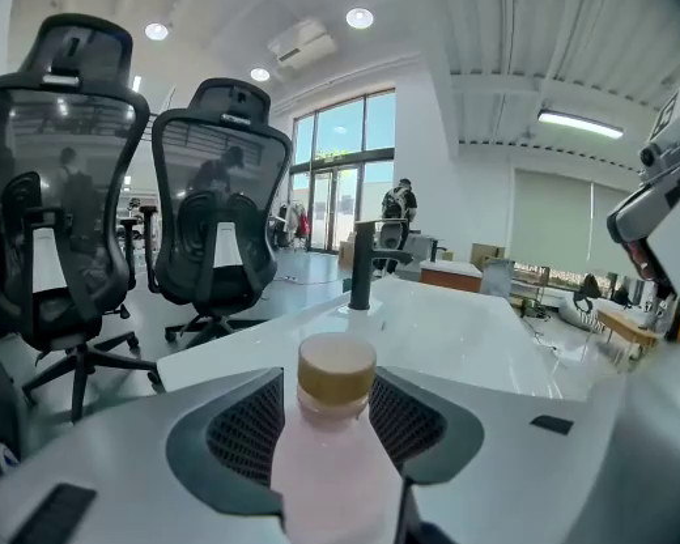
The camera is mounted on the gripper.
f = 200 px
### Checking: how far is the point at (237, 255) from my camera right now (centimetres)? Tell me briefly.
In this image, the depth of the point at (237, 255) is roughly 64.9 centimetres.

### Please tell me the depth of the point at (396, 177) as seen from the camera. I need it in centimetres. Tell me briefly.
The estimated depth of the point at (396, 177) from the camera is 382.2 centimetres.

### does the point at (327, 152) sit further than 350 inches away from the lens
no

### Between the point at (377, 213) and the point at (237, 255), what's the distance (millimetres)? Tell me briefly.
Going straight from the point at (377, 213) to the point at (237, 255) covers 4179 millimetres.

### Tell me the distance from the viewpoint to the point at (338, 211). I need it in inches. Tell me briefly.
Measured from the camera, the point at (338, 211) is 195.6 inches away.

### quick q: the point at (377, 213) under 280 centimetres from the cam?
no

